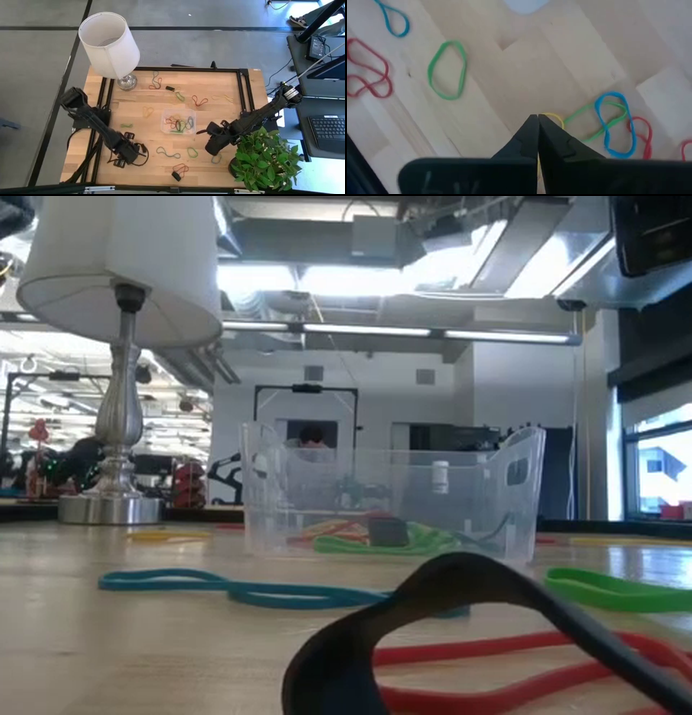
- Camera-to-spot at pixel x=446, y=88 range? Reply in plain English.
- Depth: 21 cm.
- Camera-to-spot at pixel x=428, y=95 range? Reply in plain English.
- Depth: 21 cm.
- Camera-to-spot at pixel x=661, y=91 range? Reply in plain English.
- Depth: 18 cm.
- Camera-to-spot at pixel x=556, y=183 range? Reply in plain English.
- Depth: 7 cm.
